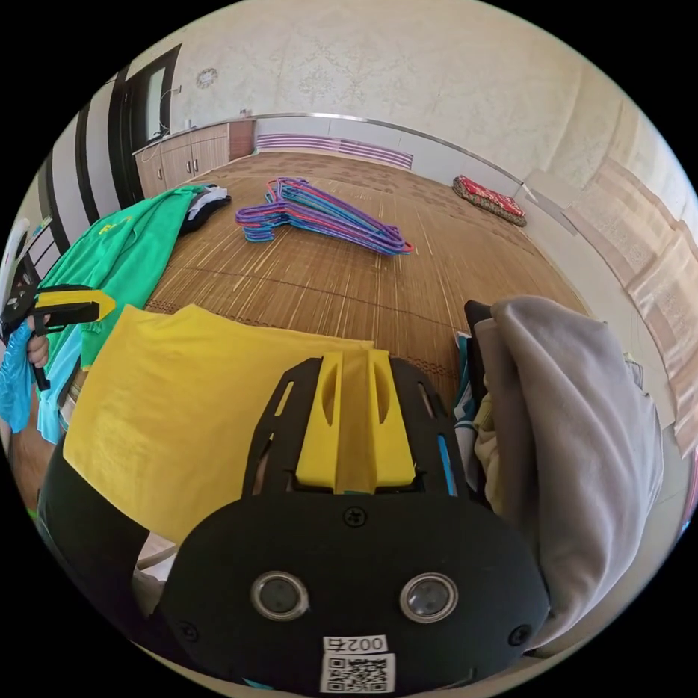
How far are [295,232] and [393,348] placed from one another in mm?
319

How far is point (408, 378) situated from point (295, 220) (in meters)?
0.43

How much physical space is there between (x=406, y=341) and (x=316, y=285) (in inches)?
6.13

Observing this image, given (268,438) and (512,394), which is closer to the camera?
(268,438)

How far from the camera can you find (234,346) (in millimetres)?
213

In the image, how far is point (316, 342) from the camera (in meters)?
0.23

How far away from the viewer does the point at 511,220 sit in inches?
40.53

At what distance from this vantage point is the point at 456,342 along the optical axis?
0.966 ft

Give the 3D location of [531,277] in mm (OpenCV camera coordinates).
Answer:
(651, -261, 553)

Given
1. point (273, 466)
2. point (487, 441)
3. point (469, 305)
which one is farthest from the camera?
point (469, 305)

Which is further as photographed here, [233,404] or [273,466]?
[233,404]

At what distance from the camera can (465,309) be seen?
22.8 centimetres

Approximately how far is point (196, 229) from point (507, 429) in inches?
23.70

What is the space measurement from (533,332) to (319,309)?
239mm

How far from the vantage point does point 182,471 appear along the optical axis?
13.3 centimetres

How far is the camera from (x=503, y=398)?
108 millimetres

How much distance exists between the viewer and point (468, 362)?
0.793 ft

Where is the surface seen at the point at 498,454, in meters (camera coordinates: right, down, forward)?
(0.095, 0.067, 0.103)

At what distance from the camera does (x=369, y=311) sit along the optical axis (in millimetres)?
294

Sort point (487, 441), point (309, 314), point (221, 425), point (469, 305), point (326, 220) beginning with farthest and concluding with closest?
point (326, 220) → point (309, 314) → point (469, 305) → point (221, 425) → point (487, 441)

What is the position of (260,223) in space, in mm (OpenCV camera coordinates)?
(-156, -219, 313)

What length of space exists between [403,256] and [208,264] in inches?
14.79
